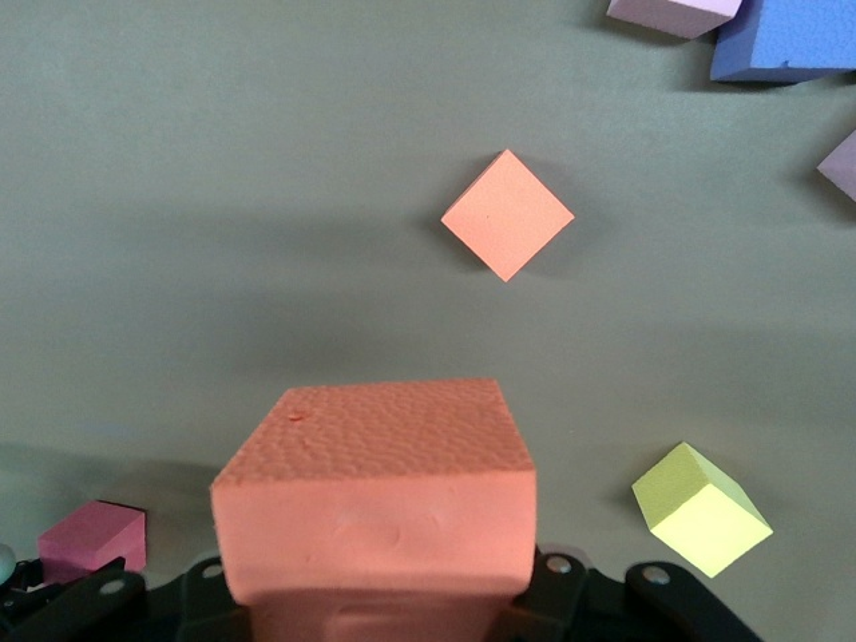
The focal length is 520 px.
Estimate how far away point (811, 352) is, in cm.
38.5
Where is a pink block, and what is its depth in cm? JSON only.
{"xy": [102, 531], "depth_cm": 46.5}
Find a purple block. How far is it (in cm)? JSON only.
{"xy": [676, 20], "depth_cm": 30.7}
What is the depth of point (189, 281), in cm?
42.2
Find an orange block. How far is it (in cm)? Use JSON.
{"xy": [506, 214], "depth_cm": 32.0}
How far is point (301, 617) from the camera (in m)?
0.098
